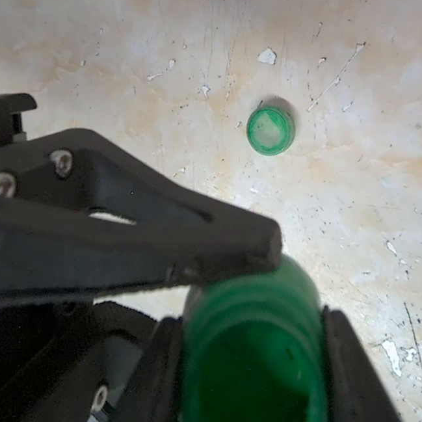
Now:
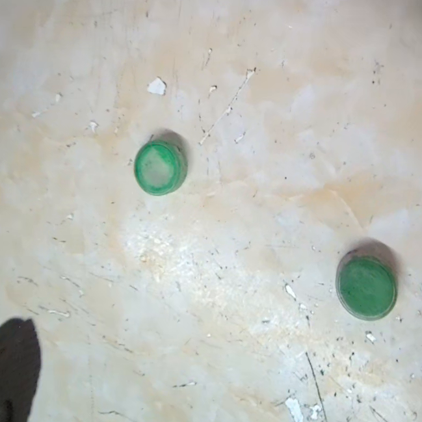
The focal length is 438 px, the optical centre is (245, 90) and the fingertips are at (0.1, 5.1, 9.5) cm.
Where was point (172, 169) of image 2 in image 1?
[283, 132]
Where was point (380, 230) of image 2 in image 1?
out of view
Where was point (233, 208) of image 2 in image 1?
[338, 170]
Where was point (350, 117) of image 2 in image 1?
out of view
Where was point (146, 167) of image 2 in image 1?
[258, 129]
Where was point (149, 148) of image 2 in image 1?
[261, 112]
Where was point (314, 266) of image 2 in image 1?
[416, 227]
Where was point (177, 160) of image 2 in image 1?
[287, 124]
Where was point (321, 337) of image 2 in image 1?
[419, 290]
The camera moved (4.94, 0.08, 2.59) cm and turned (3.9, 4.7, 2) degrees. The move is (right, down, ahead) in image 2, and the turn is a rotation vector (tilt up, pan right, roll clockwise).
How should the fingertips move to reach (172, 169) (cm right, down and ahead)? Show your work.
In image 1: (283, 132)
Lens distortion: small
With the camera's turn undone = (283, 132) rotated by (-3.9, -4.7, -2) degrees = (249, 161)
Shift in x = 249 - 172 = 77 px
Pixels from centre = 249 - 245 = 4 px
Depth = (focal length * move right - pixels from centre * move ahead) / shift = (438 * 4.94 - 4 * 2.59) / 77 = (2163.72 - 10.36) / 77 = 2153.36 / 77 = 28.0 cm
Right of the camera ≈ -4.7 cm
Down from the camera ≈ 4.7 cm
From the fingertips = (right, down, depth) - fingertips = (-4.7, 4.7, 28.0) - (0.1, 5.1, 9.5) = (-4.8, -0.4, 18.5) cm
Between the fingers? no
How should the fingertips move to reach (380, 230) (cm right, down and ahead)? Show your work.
In image 1: out of view, so can't triangulate
Depth by eye ≈ 24.9 cm
Right of the camera ≈ 7.7 cm
Down from the camera ≈ 7.4 cm
From the fingertips = (right, down, depth) - fingertips = (7.7, 7.4, 24.9) - (0.1, 5.1, 9.5) = (7.6, 2.3, 15.4) cm
Between the fingers? no
